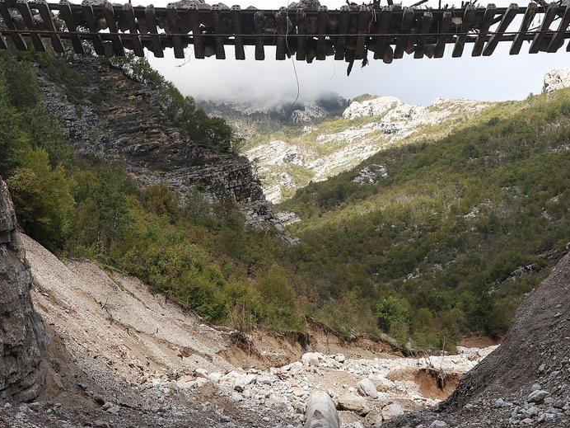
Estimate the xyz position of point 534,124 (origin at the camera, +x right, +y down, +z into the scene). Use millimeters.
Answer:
(22540, -8050, 62799)

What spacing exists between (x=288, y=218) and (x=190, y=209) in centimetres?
2834

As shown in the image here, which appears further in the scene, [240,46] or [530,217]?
[530,217]

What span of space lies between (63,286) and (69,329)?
8.72ft

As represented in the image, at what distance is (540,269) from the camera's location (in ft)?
122

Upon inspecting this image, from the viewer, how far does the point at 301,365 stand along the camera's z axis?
1861 centimetres

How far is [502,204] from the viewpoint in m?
47.6

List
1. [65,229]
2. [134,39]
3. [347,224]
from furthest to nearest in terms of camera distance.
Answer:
1. [347,224]
2. [65,229]
3. [134,39]

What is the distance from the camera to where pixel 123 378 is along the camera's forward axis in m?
13.6

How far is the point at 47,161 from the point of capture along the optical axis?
20724 mm

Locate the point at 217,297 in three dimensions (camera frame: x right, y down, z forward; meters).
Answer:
(-2.10, 2.59, 22.33)

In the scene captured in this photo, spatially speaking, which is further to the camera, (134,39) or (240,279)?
(240,279)

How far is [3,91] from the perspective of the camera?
25176mm

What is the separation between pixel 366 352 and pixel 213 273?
6.86 metres

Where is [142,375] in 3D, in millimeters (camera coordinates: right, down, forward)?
(-2846, 3227, 14447)

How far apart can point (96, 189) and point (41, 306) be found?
12017 mm

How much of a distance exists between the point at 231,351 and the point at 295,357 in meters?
3.29

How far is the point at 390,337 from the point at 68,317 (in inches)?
671

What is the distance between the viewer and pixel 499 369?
35.8ft

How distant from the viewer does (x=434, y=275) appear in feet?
138

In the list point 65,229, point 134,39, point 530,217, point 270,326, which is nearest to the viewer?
point 134,39

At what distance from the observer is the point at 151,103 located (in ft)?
141

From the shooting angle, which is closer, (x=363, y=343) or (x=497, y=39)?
(x=497, y=39)
